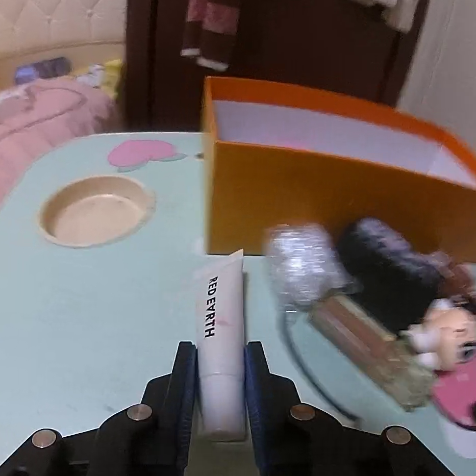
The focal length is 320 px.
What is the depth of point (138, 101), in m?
0.736
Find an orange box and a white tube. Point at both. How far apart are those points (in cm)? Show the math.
Orange box: at (289, 153), depth ≈ 12.8 cm
White tube: at (221, 333), depth ≈ 12.2 cm
Difference in the image plane ≈ 8.1 cm
Depth difference = 12.8 - 12.2 = 0.6 cm
Total distance = √(difference in the image plane² + depth difference²) = √(8.1² + 0.6²) = 8.1 cm
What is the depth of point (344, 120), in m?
0.234
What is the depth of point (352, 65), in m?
0.697
